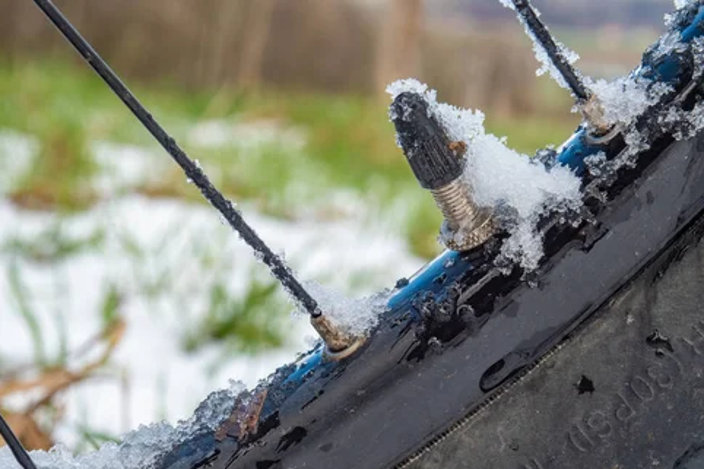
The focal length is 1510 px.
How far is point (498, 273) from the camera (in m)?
0.238
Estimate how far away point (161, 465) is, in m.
0.241
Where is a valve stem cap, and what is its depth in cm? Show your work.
Location: (425, 142)
Opposite edges: (400, 94), (447, 184)
Span in the image = √((447 − 400)² + (184 − 94)²) = 102 px
Physical span ≈ 1.6 cm
Depth = focal length × physical span / span in the image = 1510 × 1.6 / 102 = 23.7 cm
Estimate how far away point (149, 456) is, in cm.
24.3
